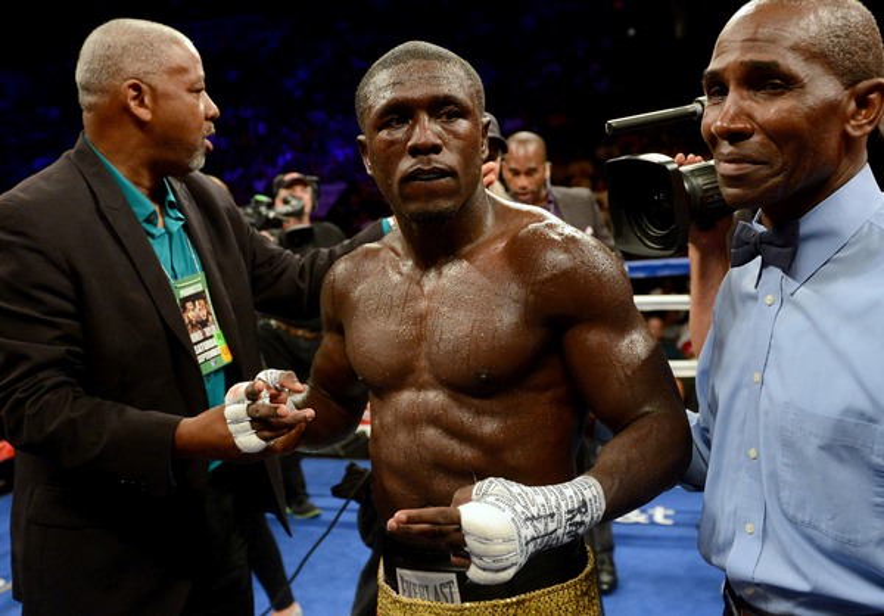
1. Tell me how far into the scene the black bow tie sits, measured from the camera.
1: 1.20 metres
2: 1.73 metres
2
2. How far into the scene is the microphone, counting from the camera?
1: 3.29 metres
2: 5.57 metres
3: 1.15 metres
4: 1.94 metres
4
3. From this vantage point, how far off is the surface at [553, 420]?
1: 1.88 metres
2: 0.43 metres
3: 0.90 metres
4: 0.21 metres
1
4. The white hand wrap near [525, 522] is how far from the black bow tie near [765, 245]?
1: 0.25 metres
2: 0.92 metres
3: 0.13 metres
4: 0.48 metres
4
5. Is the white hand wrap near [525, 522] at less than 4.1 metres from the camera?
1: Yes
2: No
1
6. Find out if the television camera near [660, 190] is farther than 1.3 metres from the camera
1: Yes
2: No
1
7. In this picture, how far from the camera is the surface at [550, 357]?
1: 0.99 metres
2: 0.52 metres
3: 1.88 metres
3
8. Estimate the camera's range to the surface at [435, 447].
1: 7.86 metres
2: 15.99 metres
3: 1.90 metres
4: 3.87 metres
3
